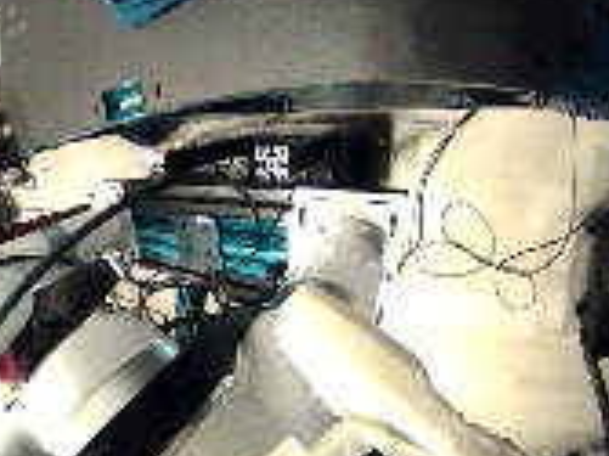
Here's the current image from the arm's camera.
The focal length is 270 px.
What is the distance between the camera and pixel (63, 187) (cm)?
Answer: around 173.8 cm
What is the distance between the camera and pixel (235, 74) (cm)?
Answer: around 23.6 cm
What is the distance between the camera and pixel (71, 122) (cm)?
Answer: around 33.8 cm
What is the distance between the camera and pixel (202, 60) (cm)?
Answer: around 23.9 cm
